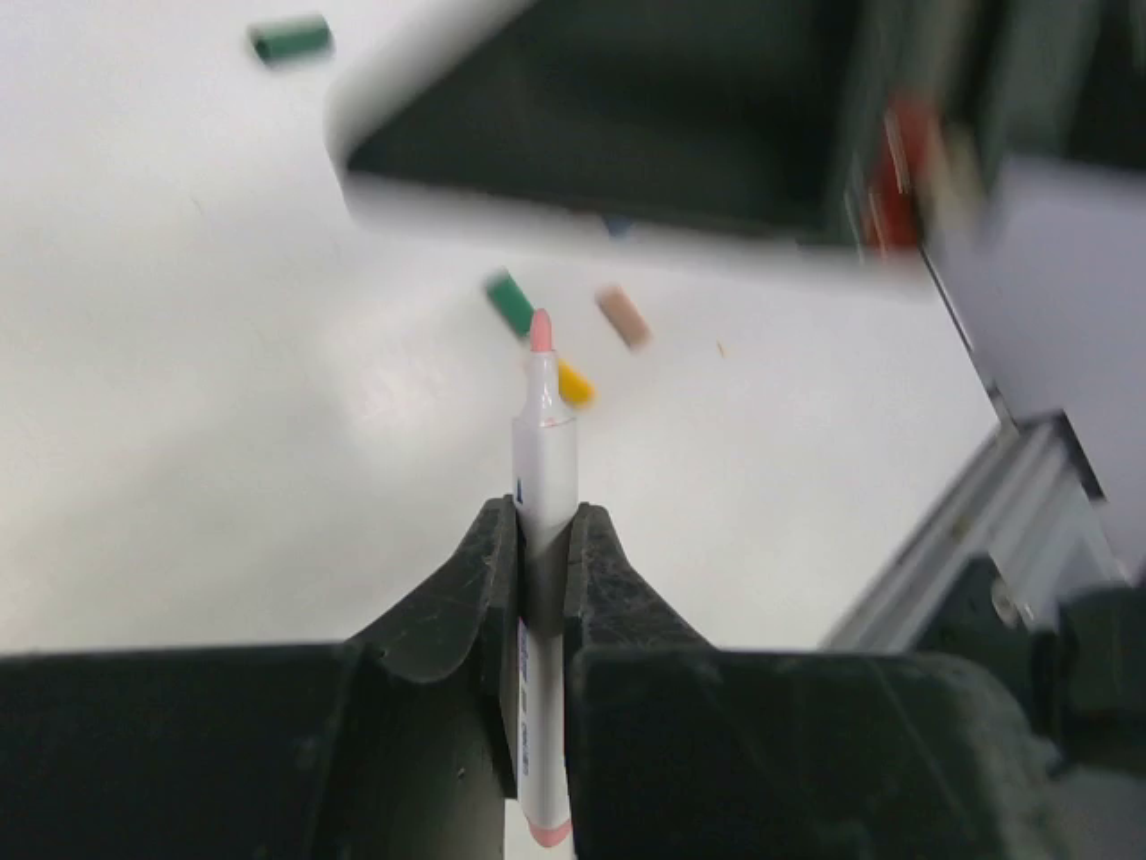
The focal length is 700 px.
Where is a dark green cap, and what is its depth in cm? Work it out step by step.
Pixel: (290, 38)
Edges: (253, 47), (331, 33)
Size in pixels = √((331 - 253)² + (47 - 33)²) = 79 px
Physical size ≈ 3.2 cm
Distance from the camera = focal length × physical size / size in pixels = 700 × 3.2 / 79 = 28.4 cm
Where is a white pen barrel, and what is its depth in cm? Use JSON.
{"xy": [547, 470], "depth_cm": 13.4}
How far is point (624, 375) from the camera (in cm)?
34.7
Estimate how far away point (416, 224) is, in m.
0.298
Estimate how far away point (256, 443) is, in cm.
24.4
